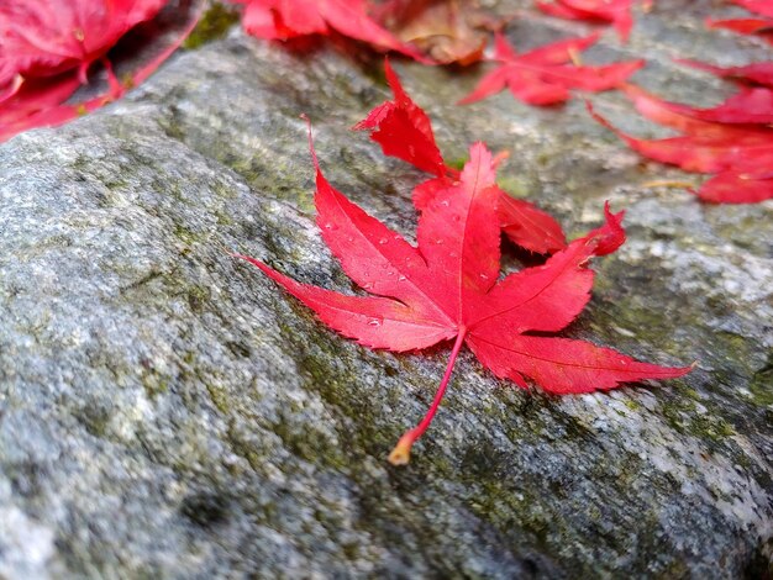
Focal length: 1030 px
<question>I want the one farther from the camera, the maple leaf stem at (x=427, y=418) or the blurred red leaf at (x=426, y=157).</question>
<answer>blurred red leaf</answer>
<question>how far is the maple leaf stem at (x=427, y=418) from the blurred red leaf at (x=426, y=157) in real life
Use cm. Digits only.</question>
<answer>5.5</answer>
